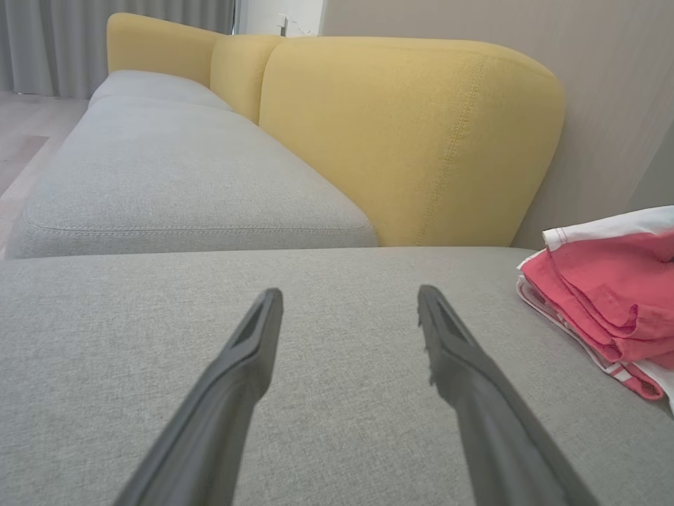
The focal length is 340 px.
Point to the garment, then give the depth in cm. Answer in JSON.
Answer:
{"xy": [635, 296], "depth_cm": 28.9}

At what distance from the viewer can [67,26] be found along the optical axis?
2.673 meters

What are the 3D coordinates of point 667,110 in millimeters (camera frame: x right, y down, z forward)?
(555, -241, 545)

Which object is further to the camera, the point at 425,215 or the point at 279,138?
the point at 279,138

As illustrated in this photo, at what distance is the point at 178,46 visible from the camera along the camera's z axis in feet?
7.536

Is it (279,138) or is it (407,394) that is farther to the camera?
(279,138)

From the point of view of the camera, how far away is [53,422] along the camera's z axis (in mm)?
166

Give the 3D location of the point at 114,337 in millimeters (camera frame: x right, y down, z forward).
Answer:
(-145, 55, 223)

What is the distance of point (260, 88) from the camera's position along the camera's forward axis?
4.905ft

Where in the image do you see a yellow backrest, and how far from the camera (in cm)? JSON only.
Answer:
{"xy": [411, 133], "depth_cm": 64.0}

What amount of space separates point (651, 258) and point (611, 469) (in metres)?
0.231

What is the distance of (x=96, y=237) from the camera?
0.438 metres

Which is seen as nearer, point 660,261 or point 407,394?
point 407,394

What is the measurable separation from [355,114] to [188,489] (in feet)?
2.732

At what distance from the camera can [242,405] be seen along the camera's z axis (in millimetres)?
73

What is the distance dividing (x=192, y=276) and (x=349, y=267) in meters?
0.161

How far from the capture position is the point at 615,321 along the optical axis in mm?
286

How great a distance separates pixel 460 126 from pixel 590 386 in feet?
1.449

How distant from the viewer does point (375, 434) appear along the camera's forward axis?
0.633 feet
